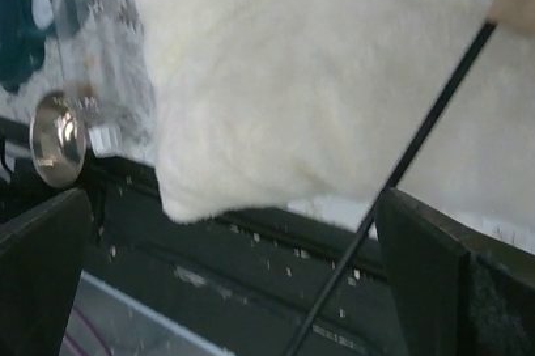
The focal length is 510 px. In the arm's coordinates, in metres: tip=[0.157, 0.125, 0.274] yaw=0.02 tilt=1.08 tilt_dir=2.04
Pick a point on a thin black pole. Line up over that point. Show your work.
Thin black pole: at (487, 29)
Spot straight below the gripper: (429, 179)
Gap right in the picture ~ 0.043 m
Gap up in the picture ~ 0.066 m
Picture right, in the arm's axes = (cos(yaw), sin(yaw)) = (cos(0.02), sin(0.02)) = (1.000, 0.020)
Picture up, in the arm's axes = (-sin(yaw), cos(yaw)) = (-0.020, 1.000)
Move = gap right * picture right + gap up * picture up = 0.043 * (1.000, 0.020) + 0.066 * (-0.020, 1.000) = (0.042, 0.067) m
Goal = tip + move = (0.157, 0.125) + (0.042, 0.067) = (0.199, 0.192) m
Length of the move = sqrt(0.042**2 + 0.067**2) = 0.079 m
Lined up before moving (within 0.02 m)? 0.079 >= 0.02, so no
